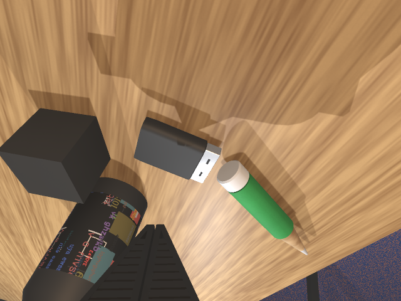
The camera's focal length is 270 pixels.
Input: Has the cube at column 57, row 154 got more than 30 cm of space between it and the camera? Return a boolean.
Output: false
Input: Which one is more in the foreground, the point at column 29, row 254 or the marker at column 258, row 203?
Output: the marker at column 258, row 203
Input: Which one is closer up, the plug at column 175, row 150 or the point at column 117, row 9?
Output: the point at column 117, row 9
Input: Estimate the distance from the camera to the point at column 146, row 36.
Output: 12.9 cm
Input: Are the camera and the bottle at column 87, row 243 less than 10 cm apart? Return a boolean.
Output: false
